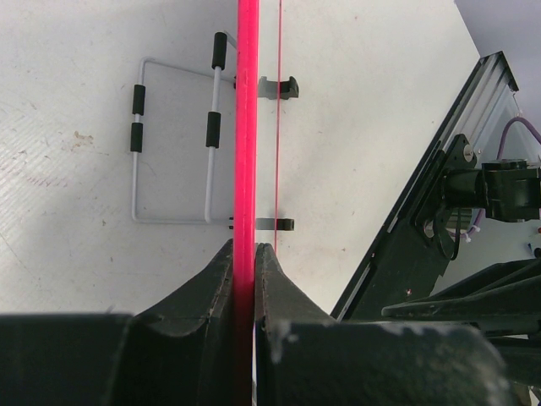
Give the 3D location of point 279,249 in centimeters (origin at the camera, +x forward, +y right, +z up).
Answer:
(42.8, 1.0, -5.5)

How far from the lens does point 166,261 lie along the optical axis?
35.3cm

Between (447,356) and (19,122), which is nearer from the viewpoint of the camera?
(447,356)

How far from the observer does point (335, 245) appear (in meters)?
0.477

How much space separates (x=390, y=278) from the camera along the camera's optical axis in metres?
0.533

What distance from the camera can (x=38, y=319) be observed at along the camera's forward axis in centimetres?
3.4

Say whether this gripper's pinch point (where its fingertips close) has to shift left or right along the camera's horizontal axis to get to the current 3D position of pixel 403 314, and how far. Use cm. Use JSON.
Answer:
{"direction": "right", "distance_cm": 7.3}

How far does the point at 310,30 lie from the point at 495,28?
429 millimetres

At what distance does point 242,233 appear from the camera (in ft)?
0.337

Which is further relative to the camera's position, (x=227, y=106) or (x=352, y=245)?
(x=352, y=245)

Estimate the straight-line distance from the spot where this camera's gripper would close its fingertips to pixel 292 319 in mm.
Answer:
76

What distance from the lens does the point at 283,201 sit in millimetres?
430

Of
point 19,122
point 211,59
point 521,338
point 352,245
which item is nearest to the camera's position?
point 521,338

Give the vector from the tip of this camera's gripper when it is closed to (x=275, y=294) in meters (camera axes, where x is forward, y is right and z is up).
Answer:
(-0.060, 0.010, -0.004)

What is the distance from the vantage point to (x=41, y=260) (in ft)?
0.967

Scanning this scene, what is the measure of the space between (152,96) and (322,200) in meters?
0.235

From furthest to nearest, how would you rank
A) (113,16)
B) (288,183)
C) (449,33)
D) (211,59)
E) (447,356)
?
(449,33) → (288,183) → (211,59) → (113,16) → (447,356)

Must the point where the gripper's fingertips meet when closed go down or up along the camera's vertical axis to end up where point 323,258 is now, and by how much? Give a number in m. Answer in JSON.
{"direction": "down", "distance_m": 0.051}

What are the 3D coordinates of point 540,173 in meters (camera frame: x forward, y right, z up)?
(0.462, 0.338, 0.036)

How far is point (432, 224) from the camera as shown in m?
0.583

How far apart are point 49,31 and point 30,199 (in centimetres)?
13.9

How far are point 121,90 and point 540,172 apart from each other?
49.6 cm

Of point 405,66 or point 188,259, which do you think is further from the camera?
point 405,66

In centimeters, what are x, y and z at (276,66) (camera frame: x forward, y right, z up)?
(42.2, 0.7, 15.7)

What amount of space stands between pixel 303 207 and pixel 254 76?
0.349 metres

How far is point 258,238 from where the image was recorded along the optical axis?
409mm

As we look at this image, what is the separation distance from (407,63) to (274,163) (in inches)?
11.40
